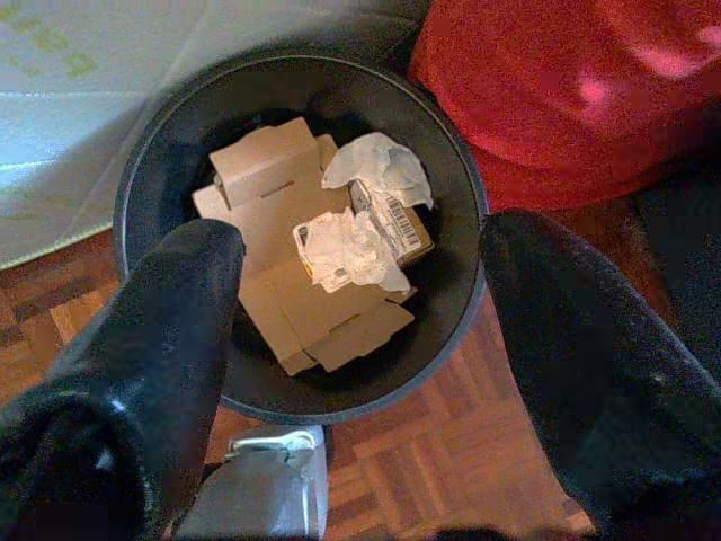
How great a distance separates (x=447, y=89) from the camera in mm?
328

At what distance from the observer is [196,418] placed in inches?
2.76

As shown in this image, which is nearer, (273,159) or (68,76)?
(68,76)

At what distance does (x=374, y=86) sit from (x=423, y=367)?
9.27 inches

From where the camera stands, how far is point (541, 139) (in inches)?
13.36

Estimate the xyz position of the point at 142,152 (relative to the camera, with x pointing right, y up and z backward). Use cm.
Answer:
(-17.1, 9.0, -35.6)

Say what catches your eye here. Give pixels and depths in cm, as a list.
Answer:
- small labelled box (394, 220): 46.9 cm

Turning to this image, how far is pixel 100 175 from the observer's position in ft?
1.48

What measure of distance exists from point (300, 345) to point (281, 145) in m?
0.20

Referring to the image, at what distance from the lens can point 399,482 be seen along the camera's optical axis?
2.110ft

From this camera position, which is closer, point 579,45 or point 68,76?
point 579,45

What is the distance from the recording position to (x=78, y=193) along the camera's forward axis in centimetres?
46.7

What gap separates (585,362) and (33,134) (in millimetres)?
391

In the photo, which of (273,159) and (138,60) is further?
(273,159)

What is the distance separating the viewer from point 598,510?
0.07 m

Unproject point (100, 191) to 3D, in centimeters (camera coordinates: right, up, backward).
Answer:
(-28.3, 8.3, -49.3)

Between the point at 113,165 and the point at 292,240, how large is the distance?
0.19 metres

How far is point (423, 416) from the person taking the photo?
0.64m
